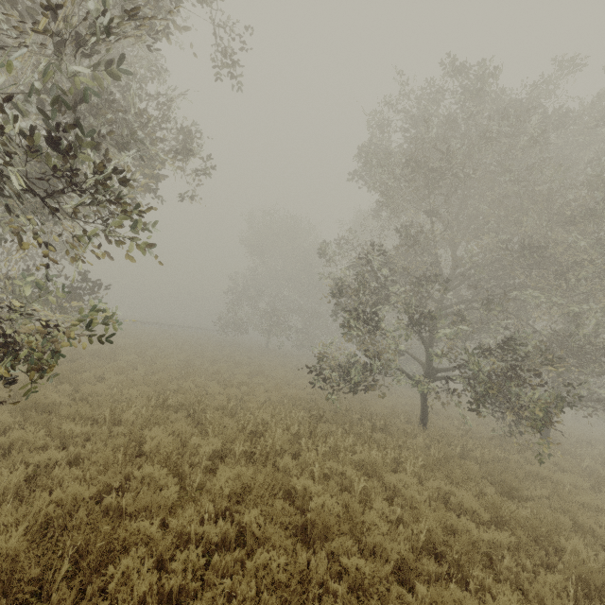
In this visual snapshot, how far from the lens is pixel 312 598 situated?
3.95 meters

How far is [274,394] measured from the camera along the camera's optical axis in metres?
13.3

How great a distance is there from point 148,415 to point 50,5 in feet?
24.9

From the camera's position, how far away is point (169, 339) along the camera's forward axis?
28.0 m

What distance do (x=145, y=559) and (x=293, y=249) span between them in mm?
31511

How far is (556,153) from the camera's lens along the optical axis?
1185 cm

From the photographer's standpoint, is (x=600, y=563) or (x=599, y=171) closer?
(x=600, y=563)

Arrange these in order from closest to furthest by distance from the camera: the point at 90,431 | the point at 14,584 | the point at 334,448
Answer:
1. the point at 14,584
2. the point at 90,431
3. the point at 334,448

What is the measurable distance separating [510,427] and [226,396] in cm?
1111

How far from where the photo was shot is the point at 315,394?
14.9 meters

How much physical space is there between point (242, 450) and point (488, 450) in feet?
29.1

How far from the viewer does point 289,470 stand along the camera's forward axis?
6852 mm

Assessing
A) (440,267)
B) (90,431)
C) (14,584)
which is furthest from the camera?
(440,267)

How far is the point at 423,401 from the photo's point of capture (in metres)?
13.0

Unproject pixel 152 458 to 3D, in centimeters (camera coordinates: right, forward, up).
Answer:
(-303, 611, -314)

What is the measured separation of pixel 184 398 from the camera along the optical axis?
9.77 meters

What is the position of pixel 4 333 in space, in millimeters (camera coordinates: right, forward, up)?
(-4926, 4996, -507)

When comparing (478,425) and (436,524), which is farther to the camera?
(478,425)

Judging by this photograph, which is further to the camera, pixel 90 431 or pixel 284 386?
pixel 284 386

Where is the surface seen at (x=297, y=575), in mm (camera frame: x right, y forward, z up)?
(-65, 3785, -3413)

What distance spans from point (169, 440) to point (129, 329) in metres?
26.2

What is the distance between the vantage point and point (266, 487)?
209 inches

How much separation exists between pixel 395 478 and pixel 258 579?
169 inches
